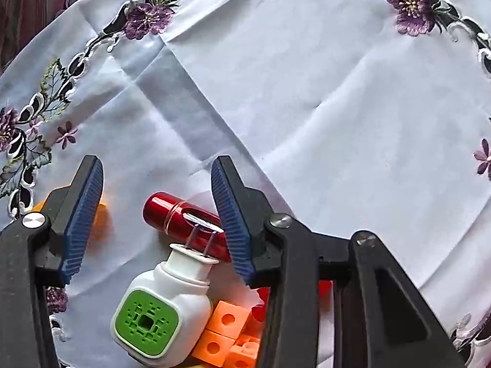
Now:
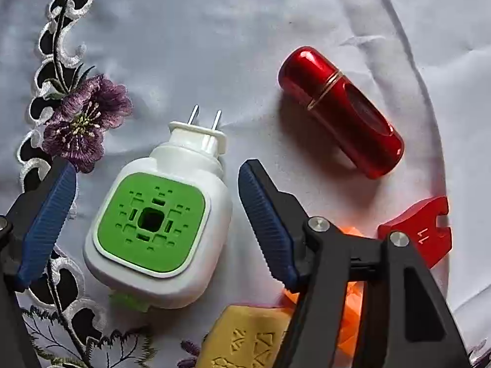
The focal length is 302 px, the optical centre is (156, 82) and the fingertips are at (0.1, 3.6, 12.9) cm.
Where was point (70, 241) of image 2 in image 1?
[68, 355]
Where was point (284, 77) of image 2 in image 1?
[146, 219]
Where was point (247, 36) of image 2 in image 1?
[123, 195]
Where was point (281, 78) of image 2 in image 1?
[146, 220]
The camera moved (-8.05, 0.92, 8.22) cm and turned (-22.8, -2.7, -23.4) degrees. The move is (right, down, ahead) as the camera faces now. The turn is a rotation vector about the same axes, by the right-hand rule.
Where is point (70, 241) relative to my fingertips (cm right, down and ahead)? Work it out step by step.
In image 1: (68, 355)
Lens distortion: too large to triangulate
Depth ≈ 14.8 cm
Right of the camera ≈ -4.9 cm
Down from the camera ≈ 9.0 cm
From the fingertips = (right, down, depth) - fingertips = (-4.9, 9.0, 14.8) - (0.1, 3.6, 12.9) = (-5.0, 5.4, 1.9) cm
Would closing now pinch that exact spot? no
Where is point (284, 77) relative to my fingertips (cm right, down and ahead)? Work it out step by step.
In image 1: (146, 219)
Lens distortion: too large to triangulate
Depth ≈ 13.6 cm
Right of the camera ≈ 6.2 cm
Down from the camera ≈ -0.2 cm
From the fingertips = (right, down, depth) - fingertips = (6.2, -0.2, 13.6) - (0.1, 3.6, 12.9) = (6.1, -3.8, 0.7) cm
Would closing now pinch that exact spot? no
